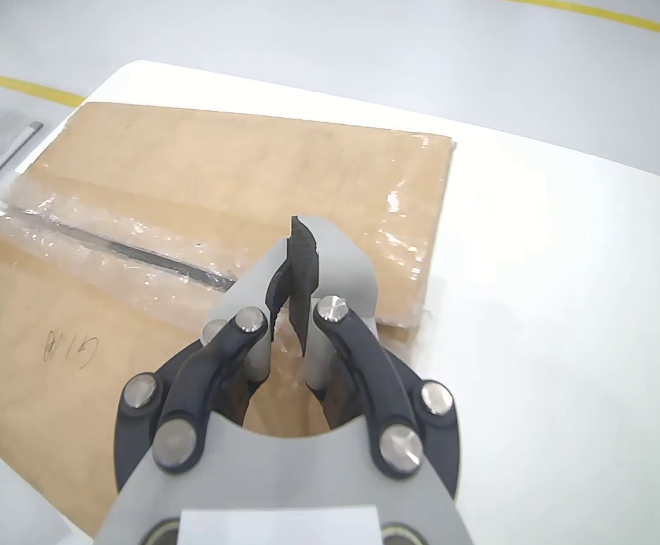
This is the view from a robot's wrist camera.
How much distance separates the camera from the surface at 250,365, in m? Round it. The depth is 0.09 metres.
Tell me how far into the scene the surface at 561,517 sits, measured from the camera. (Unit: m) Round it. 0.24 metres from the camera.
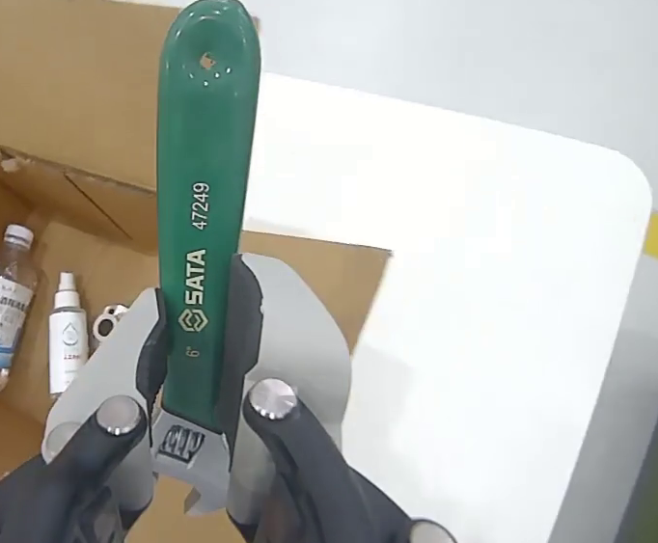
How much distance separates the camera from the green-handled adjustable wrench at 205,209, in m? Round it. The depth is 0.11 metres.
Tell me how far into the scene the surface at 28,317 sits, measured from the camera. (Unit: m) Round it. 0.45 metres from the camera.
